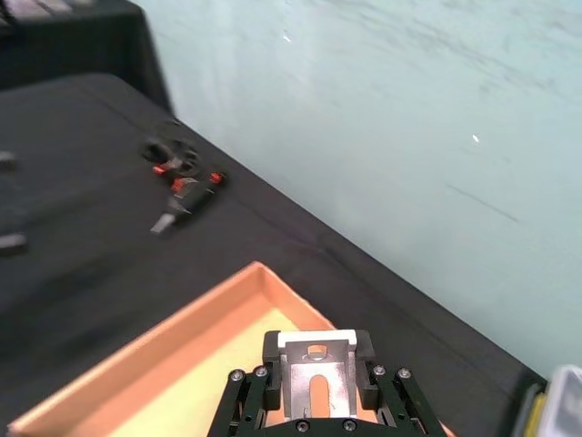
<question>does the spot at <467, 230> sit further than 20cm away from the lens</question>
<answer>Yes.</answer>
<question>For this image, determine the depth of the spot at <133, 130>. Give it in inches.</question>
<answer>21.0in.</answer>
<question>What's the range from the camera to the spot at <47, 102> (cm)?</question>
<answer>57.4cm.</answer>
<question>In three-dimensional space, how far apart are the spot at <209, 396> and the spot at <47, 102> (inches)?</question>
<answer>21.7in.</answer>
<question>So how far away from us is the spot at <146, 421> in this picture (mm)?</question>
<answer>261mm.</answer>
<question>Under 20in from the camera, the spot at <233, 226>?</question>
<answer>Yes.</answer>
